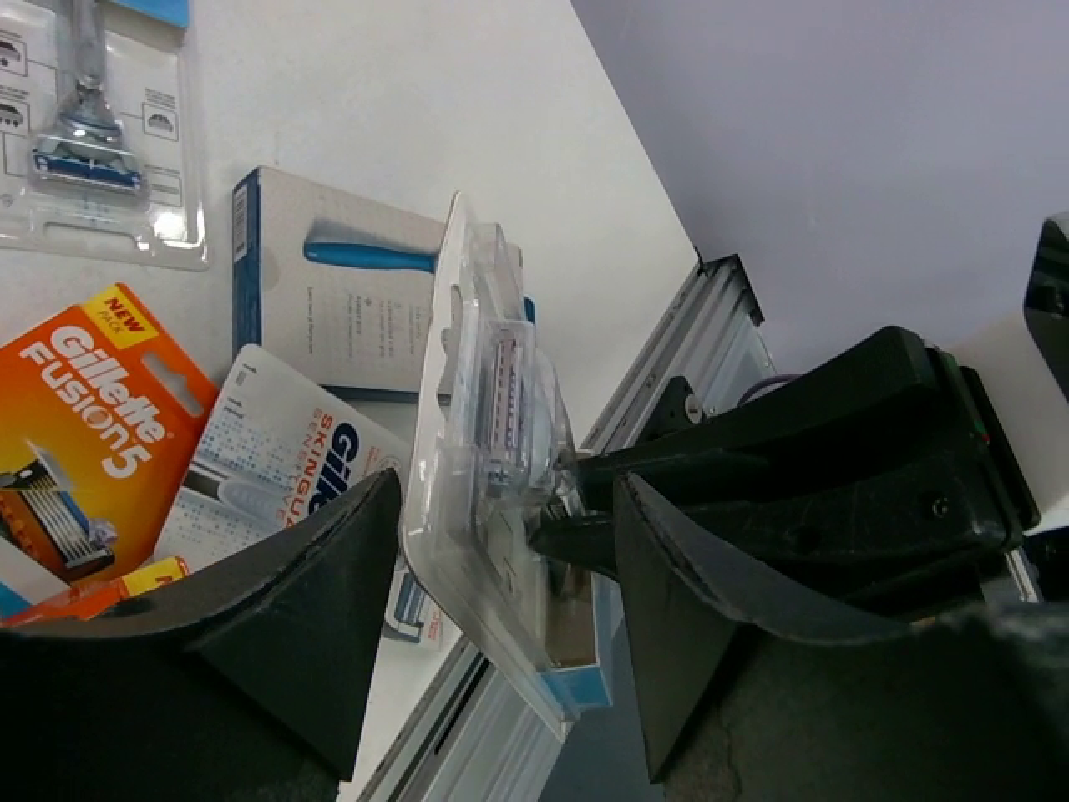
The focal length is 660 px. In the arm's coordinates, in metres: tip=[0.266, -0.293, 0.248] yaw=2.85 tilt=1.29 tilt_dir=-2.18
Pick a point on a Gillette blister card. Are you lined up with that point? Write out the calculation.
Gillette blister card: at (284, 446)
Where the gripper would land if lowered vertically: (494, 485)
Offset right in the image ≈ 0.032 m, ignoring height (the point only appears left of the landing spot because of the viewpoint)
Offset up in the image ≈ 0.040 m
Image right, in the arm's axes = (cos(yaw), sin(yaw)) = (cos(2.85), sin(2.85)) = (-0.958, 0.287)
Image up, in the arm's axes = (-sin(yaw), cos(yaw)) = (-0.287, -0.958)
Move = offset right * image right + offset up * image up = 0.032 * (-0.958, 0.287) + 0.040 * (-0.287, -0.958) = (-0.042, -0.029) m
Goal = tip + move = (0.266, -0.293) + (-0.042, -0.029) = (0.224, -0.322) m
Length of the move = sqrt((-0.042)^2 + (-0.029)^2) = 0.051 m
Lined up (within 0.02 m)? 0.051 >= 0.02, so no
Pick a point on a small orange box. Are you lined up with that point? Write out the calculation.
Small orange box: at (106, 405)
Where the gripper would land if lowered vertically: (494, 485)
Offset right in the image ≈ -0.040 m
Offset up in the image ≈ 0.049 m
Image right, in the arm's axes = (cos(yaw), sin(yaw)) = (cos(2.85), sin(2.85)) = (-0.958, 0.287)
Image up, in the arm's axes = (-sin(yaw), cos(yaw)) = (-0.287, -0.958)
Move = offset right * image right + offset up * image up = -0.040 * (-0.958, 0.287) + 0.049 * (-0.287, -0.958) = (0.024, -0.058) m
Goal = tip + move = (0.266, -0.293) + (0.024, -0.058) = (0.290, -0.351) m
Length of the move = sqrt(0.024^2 + (-0.058)^2) = 0.063 m
Lined up (within 0.02 m)? 0.063 >= 0.02, so no
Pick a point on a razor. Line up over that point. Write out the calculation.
Razor: at (79, 151)
Where the gripper would land if lowered vertically: (494, 485)
Offset right in the image ≈ -0.067 m
Offset up in the image ≈ 0.164 m
Image right, in the arm's axes = (cos(yaw), sin(yaw)) = (cos(2.85), sin(2.85)) = (-0.958, 0.287)
Image up, in the arm's axes = (-sin(yaw), cos(yaw)) = (-0.287, -0.958)
Move = offset right * image right + offset up * image up = -0.067 * (-0.958, 0.287) + 0.164 * (-0.287, -0.958) = (0.017, -0.176) m
Goal = tip + move = (0.266, -0.293) + (0.017, -0.176) = (0.283, -0.469) m
Length of the move = sqrt(0.017^2 + (-0.176)^2) = 0.177 m
Already lined up (within 0.02 m)? 0.177 >= 0.02, so no
